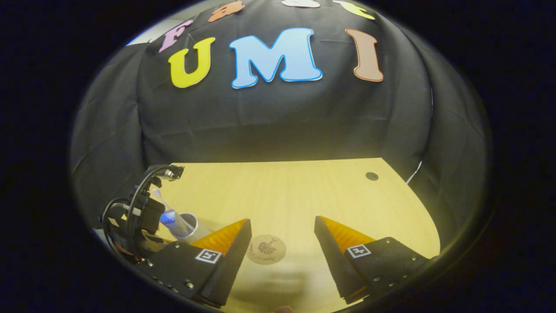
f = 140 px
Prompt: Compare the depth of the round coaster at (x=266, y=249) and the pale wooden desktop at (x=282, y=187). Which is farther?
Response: The pale wooden desktop sits farther back.

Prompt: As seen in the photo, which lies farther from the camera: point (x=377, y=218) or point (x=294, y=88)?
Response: It would be point (x=294, y=88).

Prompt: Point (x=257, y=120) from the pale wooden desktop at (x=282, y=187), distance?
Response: About 30.2 cm, straight-line.

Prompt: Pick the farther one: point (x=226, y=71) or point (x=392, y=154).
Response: I think point (x=392, y=154).

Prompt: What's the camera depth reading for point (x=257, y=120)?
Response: Roughly 51.6 cm from the viewpoint.

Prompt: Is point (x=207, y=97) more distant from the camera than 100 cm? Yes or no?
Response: no

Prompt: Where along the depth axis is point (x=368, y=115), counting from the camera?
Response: The depth is 43.1 cm.

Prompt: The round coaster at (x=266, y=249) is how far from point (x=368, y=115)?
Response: I get 58.1 cm.

